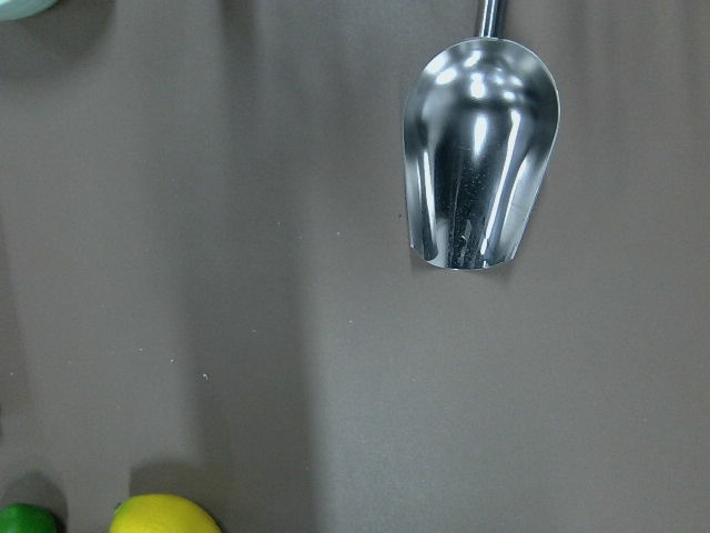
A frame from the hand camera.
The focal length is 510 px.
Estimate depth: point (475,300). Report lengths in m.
around 0.360 m
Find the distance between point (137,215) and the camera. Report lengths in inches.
around 14.6 in
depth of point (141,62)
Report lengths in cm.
around 36.7 cm
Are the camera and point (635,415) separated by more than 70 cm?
no
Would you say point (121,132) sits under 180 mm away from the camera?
no
